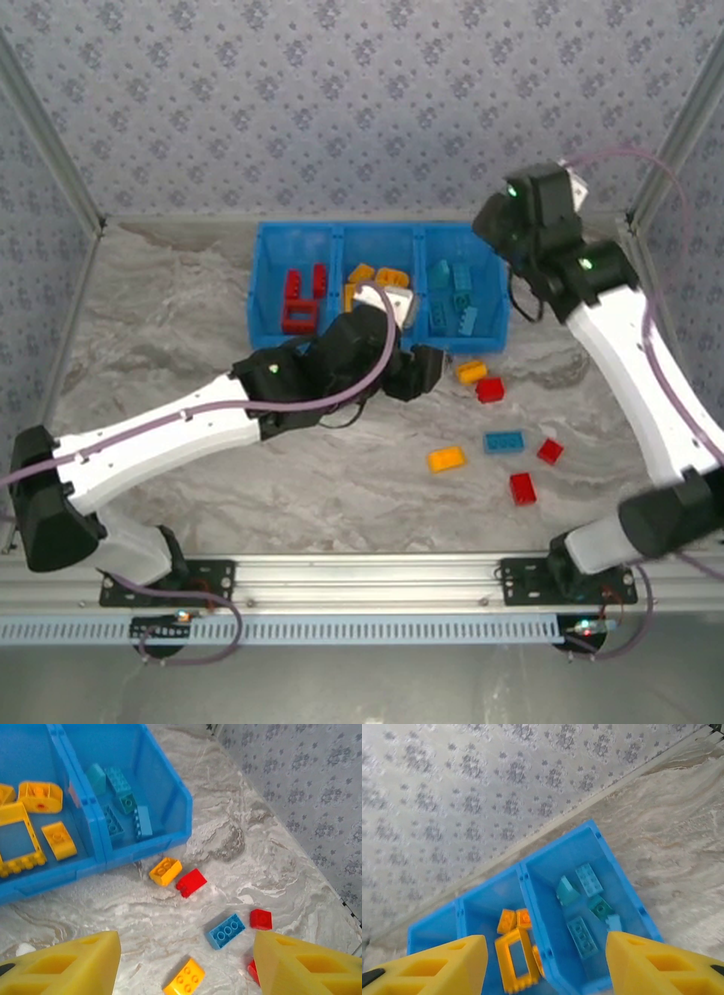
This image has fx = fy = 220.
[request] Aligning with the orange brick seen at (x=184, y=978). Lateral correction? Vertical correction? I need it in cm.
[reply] left by 0.2 and down by 21.7
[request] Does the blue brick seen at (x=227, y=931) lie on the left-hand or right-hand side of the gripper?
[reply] right
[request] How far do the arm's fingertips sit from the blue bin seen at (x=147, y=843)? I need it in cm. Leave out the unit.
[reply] 27.5
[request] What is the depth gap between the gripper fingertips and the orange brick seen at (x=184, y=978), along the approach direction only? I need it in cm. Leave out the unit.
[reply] 14.2
